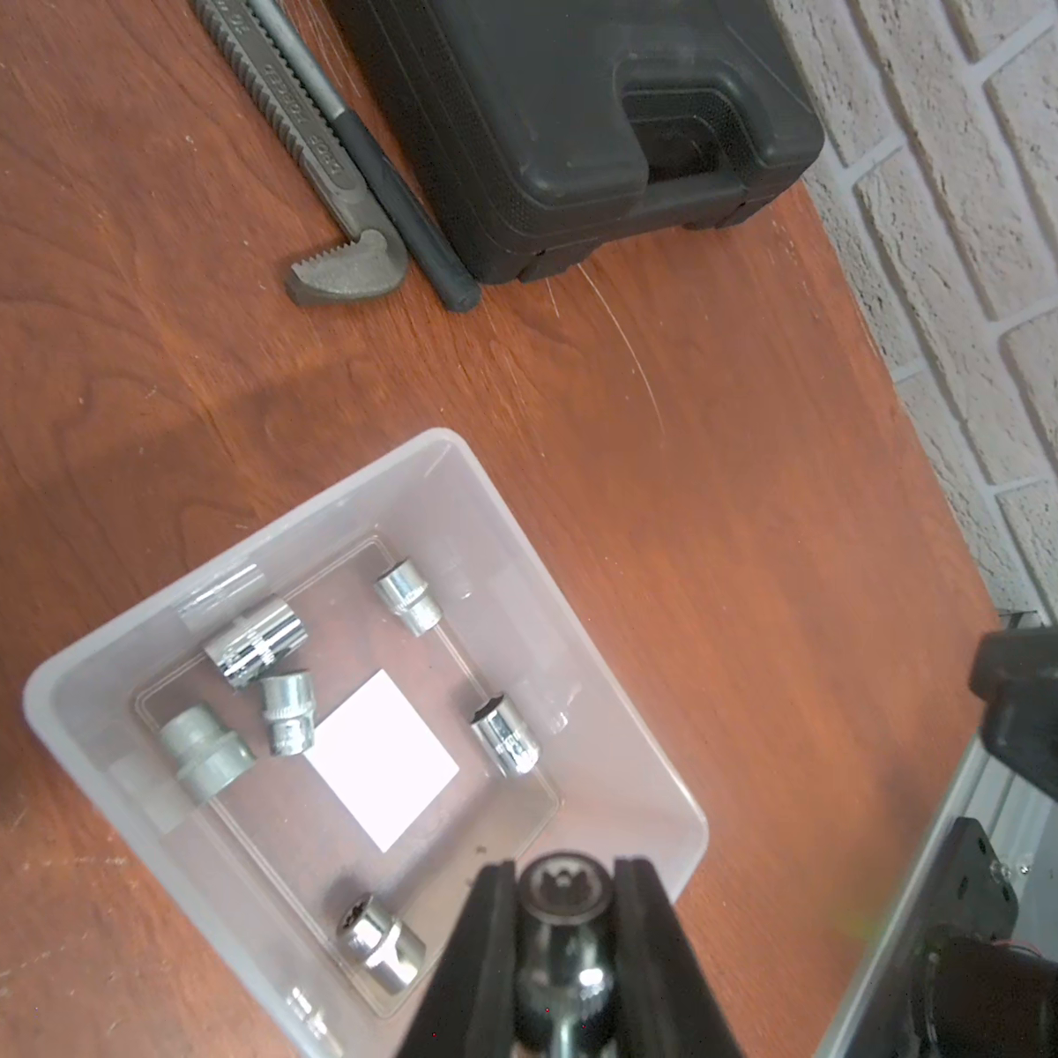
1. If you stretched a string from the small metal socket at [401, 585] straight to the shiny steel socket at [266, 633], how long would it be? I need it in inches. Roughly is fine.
Approximately 2 inches.
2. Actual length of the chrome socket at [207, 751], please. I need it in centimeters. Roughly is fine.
About 2 centimeters.
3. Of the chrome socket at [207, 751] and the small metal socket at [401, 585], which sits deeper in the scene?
The small metal socket, I'd say.
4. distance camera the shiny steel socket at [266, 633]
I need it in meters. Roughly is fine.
Approximately 0.18 meters.
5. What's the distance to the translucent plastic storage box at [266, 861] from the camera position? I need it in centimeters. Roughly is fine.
Estimated at 18 centimeters.
